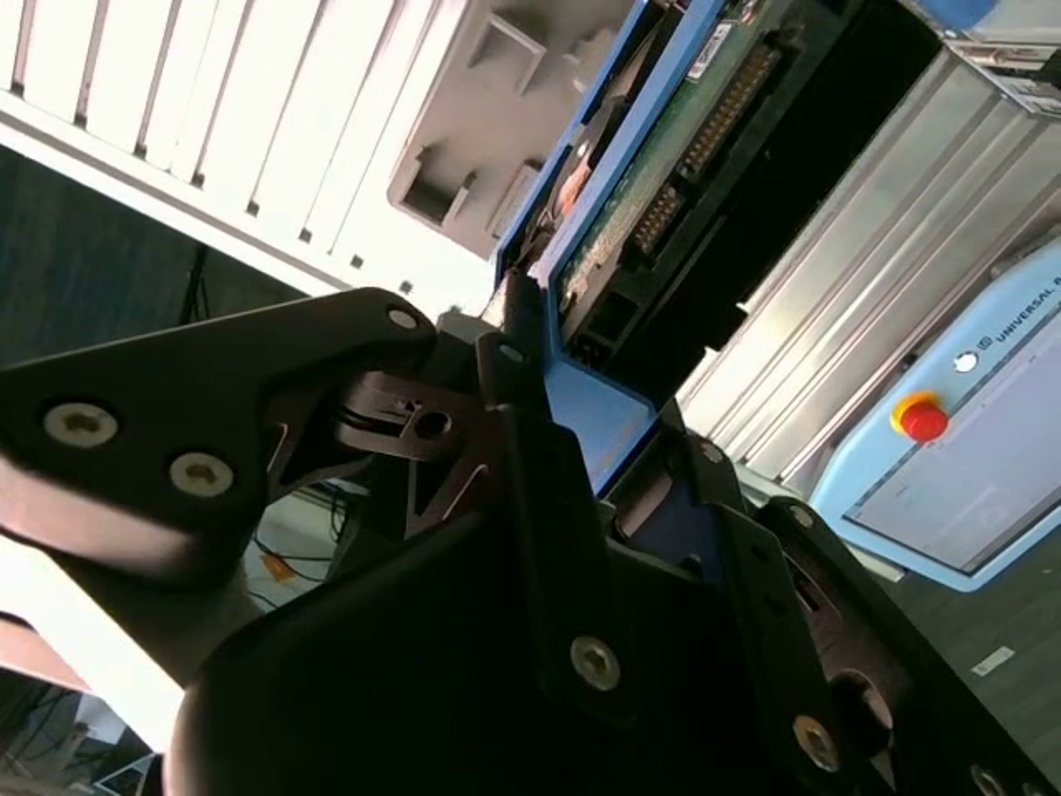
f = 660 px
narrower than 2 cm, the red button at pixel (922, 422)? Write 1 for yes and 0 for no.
0

